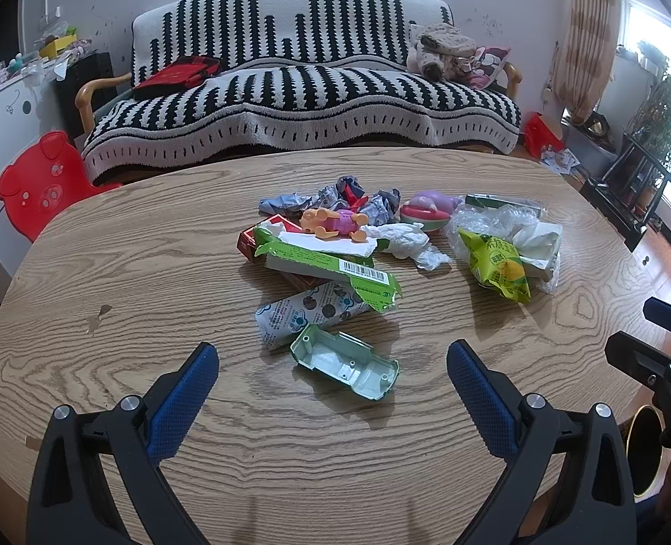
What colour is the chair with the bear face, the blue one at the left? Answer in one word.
Red
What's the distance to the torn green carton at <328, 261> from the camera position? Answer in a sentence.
The distance between the camera and the torn green carton at <328, 261> comes out to 21 centimeters.
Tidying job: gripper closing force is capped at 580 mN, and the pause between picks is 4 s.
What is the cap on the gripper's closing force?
580 mN
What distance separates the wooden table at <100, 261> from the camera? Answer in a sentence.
The z-distance from the camera to the wooden table at <100, 261> is 28 centimeters.
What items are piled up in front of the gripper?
There are empty cartons, crumpled wrappers, tissues, a small doll-like toy, clear plastic and a pale green plastic shell.
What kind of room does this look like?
It looks like a home living room with a sofa at the back.
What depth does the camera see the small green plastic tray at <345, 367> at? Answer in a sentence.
In camera coordinates, the small green plastic tray at <345, 367> has a depth of 19 centimeters.
